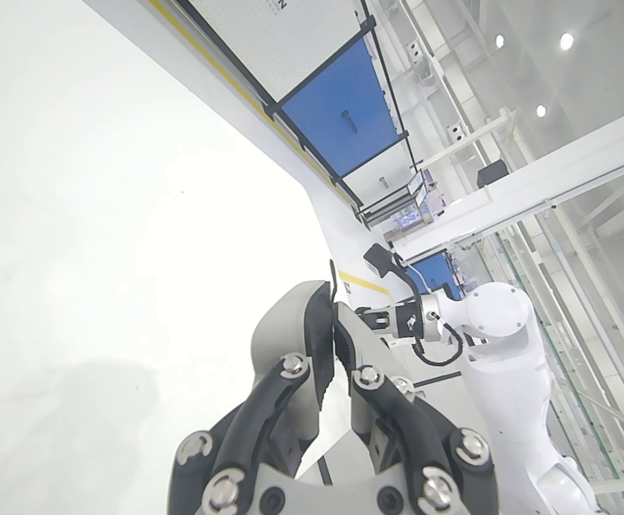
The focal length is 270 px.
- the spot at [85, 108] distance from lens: 27.7 cm.
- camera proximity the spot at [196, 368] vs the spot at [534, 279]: The spot at [196, 368].
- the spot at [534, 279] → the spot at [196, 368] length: 487.8 cm.
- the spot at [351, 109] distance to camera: 232.4 cm.
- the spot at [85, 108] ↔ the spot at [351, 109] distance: 235.0 cm.
